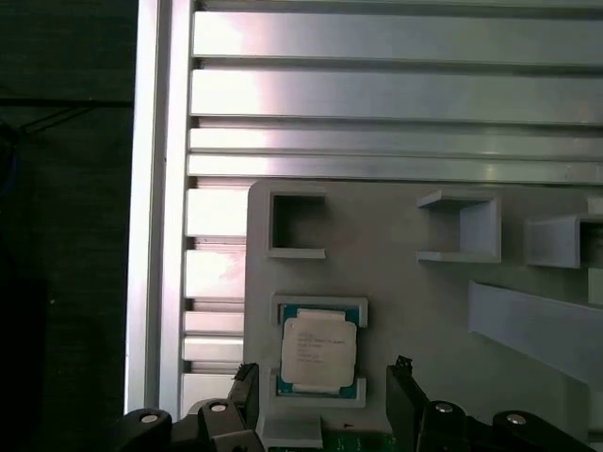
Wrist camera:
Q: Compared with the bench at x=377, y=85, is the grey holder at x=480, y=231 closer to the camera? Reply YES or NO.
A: YES
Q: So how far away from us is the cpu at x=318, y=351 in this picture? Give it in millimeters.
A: 218 mm
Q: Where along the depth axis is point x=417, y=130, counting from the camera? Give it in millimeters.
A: 245 mm
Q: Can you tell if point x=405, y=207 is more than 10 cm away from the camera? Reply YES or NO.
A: YES
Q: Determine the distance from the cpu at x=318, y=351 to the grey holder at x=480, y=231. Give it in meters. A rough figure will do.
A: 0.12 m
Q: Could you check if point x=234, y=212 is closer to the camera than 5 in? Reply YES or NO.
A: NO
